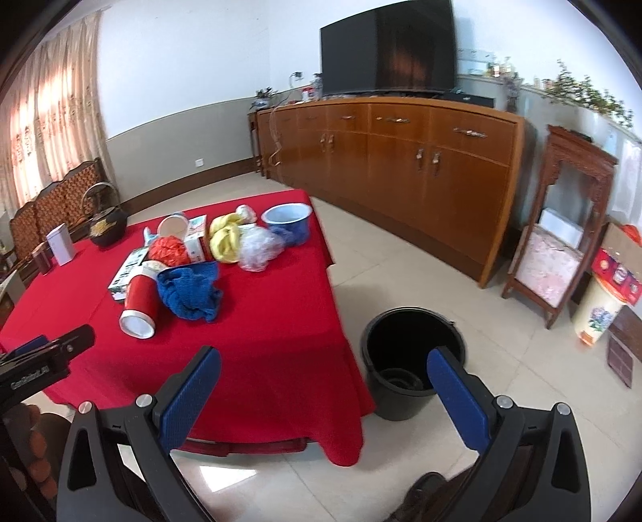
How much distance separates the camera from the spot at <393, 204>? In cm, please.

124.8 cm

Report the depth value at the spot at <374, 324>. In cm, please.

54.3 cm

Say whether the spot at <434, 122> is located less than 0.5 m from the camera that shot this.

nope

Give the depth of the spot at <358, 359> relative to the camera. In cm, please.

74.8 cm

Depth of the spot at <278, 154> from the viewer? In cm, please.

205.2 cm

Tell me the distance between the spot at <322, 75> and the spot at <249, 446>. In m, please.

2.273 m

